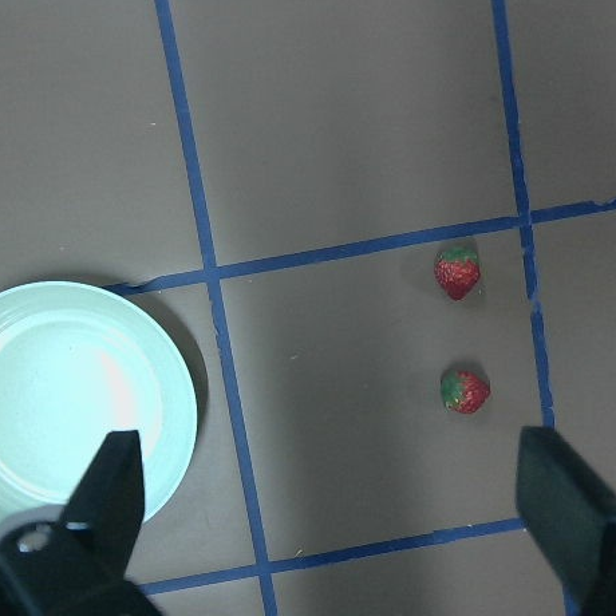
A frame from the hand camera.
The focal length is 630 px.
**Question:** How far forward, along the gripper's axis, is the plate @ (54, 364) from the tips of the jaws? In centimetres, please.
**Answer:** For the fingertips to be even with the plate, the arm must advance 27.9 centimetres.

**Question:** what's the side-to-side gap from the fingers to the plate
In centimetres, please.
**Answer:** To line the gripper up with the plate, it needs to move 18.3 centimetres to the left.

